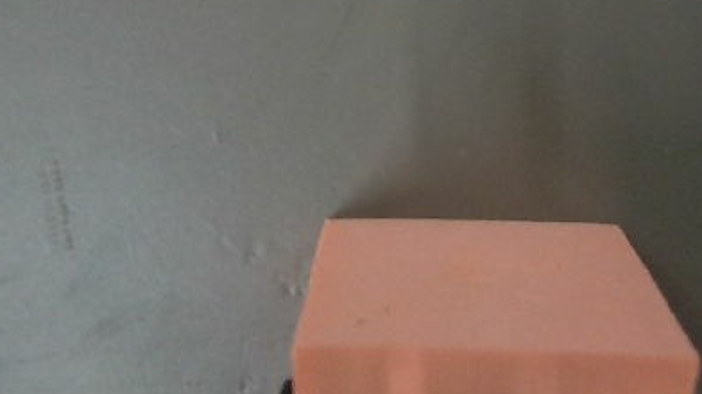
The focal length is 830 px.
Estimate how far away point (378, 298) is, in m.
0.139
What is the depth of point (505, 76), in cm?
17.1
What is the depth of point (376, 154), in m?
0.175
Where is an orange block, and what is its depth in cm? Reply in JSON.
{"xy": [495, 371], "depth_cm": 12.3}
